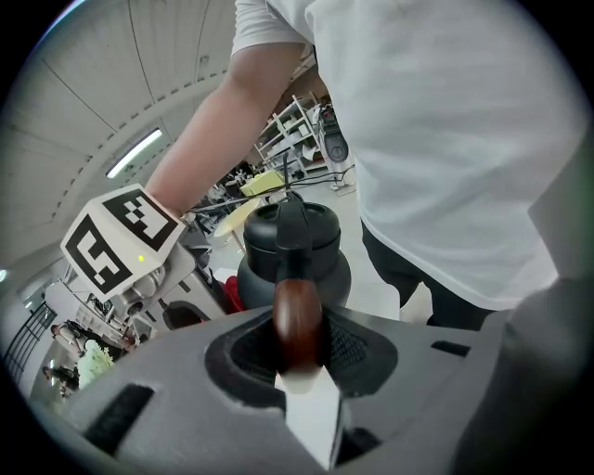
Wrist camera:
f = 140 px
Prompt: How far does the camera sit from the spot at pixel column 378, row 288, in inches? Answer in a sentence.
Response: Along the camera's viewing axis, the spot at pixel column 378, row 288 is 9.2 inches out.

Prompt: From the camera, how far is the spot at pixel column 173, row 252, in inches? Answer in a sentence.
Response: The spot at pixel column 173, row 252 lies at roughly 3.7 inches from the camera.

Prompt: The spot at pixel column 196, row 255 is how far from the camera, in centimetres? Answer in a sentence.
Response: The spot at pixel column 196, row 255 lies at roughly 12.3 centimetres from the camera.

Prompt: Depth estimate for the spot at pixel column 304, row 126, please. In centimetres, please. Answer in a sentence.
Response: From the viewpoint of this photo, the spot at pixel column 304, row 126 is 297.3 centimetres away.

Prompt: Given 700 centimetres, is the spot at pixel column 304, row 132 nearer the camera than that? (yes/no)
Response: yes

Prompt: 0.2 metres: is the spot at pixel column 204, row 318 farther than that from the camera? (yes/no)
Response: no

